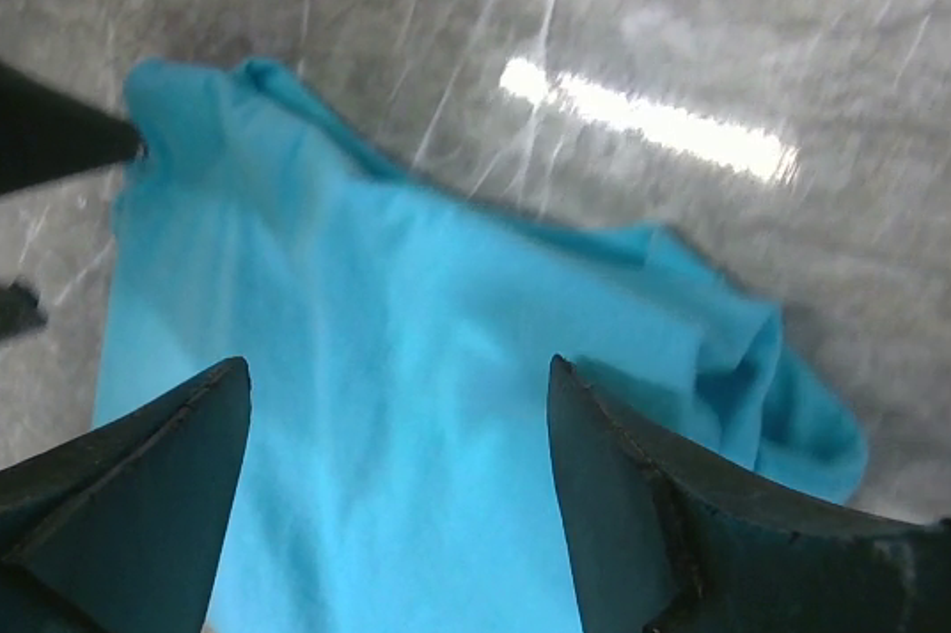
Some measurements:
distance, fingertips to the shirt at x=424, y=523 - 0.084 m
